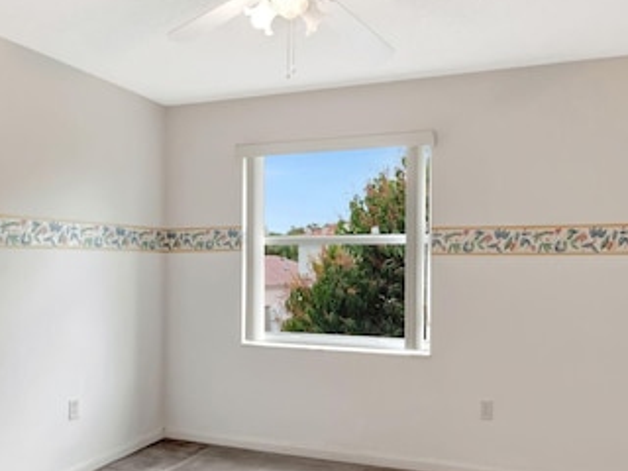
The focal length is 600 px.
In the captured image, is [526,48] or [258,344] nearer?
[526,48]

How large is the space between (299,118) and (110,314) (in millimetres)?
1706

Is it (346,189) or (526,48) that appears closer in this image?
(526,48)

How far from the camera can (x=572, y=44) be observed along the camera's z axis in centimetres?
298

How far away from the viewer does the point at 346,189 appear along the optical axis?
3929 mm

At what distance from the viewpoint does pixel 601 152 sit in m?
3.17

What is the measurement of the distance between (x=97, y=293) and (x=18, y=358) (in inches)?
24.8

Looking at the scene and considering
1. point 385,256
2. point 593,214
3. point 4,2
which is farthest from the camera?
point 385,256

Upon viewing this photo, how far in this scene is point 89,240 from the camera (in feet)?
11.8

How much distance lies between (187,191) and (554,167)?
2.39 m

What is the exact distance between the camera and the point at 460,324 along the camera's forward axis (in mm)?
3443

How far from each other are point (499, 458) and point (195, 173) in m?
2.65

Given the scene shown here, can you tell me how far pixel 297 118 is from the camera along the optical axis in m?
3.92

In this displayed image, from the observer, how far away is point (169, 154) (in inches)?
169

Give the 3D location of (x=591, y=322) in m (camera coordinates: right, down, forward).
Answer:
(1.49, 0.47, 3.16)

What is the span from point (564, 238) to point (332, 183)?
1.49 meters

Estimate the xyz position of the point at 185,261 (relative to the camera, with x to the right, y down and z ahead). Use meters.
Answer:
(-0.88, 0.19, 4.20)

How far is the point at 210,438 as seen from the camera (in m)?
4.04

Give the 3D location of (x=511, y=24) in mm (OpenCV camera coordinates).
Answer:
(906, -964, 2745)

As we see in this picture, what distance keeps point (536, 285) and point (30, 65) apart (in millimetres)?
2939

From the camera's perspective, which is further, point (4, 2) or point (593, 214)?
point (593, 214)

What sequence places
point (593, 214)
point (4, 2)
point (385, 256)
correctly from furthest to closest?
point (385, 256) → point (593, 214) → point (4, 2)

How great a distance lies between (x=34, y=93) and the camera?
3.24 metres
